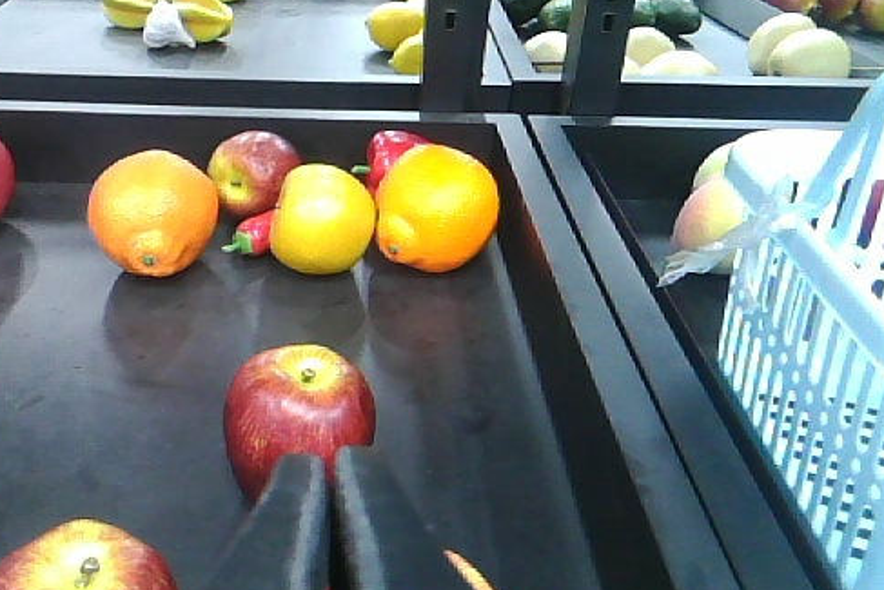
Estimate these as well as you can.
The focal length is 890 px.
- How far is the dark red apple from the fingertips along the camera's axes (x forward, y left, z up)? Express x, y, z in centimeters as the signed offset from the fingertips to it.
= (30.3, 1.4, -2.2)
